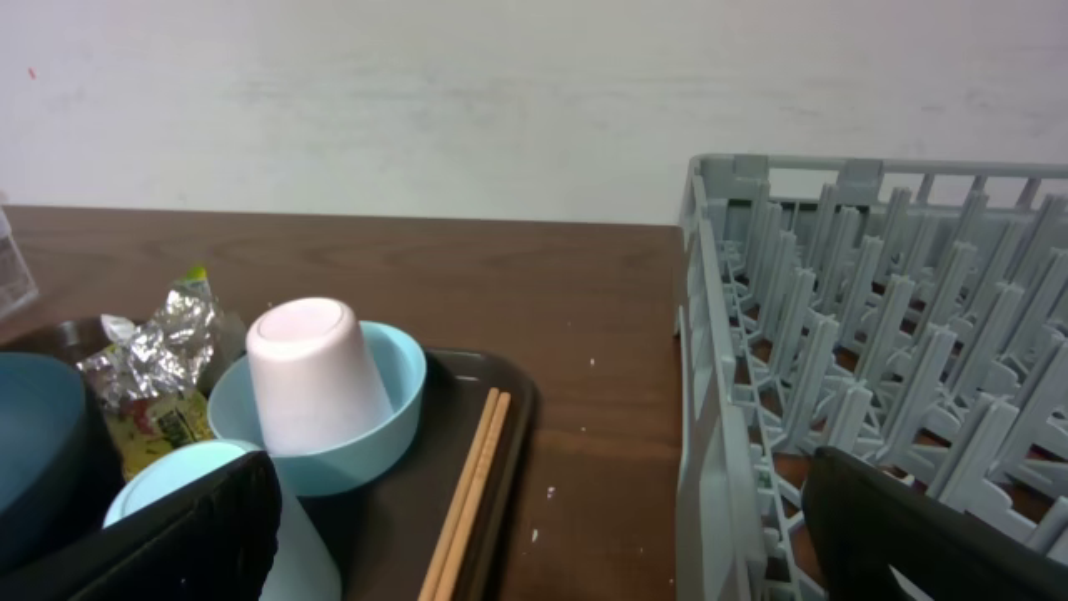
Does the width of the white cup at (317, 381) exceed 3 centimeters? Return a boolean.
true
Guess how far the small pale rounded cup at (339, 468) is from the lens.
28.2 centimeters from the camera.
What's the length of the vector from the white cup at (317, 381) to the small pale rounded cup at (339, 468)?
Best guess: 4.8 centimeters.
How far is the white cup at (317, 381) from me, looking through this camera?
It's 27.5 centimeters away.
